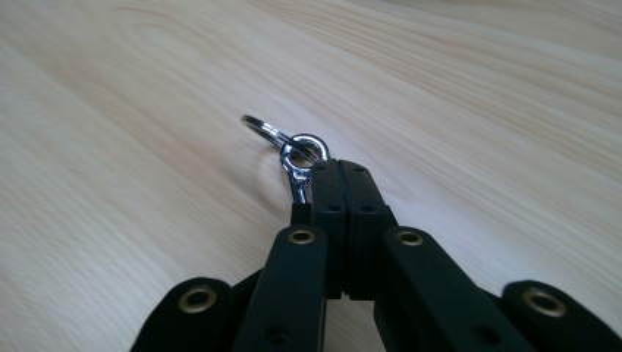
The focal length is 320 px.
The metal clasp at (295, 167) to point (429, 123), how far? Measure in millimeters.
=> That's roughly 63 millimetres.
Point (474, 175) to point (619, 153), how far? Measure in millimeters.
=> That's roughly 60 millimetres.
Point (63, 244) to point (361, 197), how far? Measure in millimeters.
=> That's roughly 103 millimetres.
